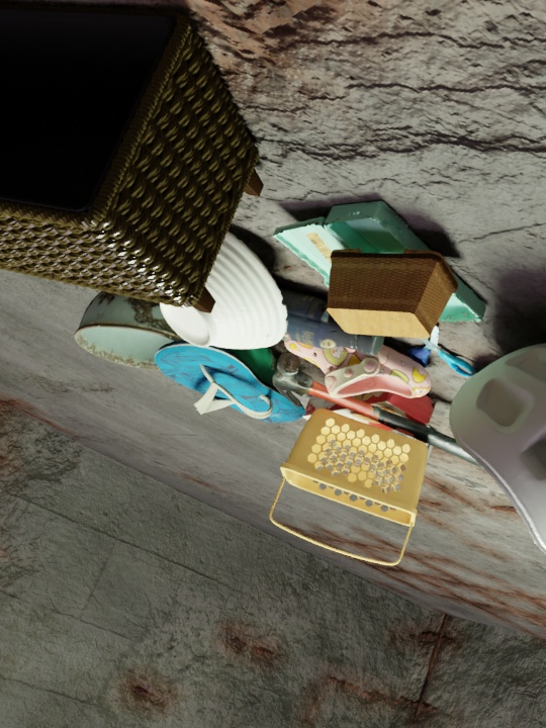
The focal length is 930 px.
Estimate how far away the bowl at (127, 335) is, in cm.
120.7
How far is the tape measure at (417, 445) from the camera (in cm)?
137.2
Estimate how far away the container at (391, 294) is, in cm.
85.1
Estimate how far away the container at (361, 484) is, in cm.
123.2
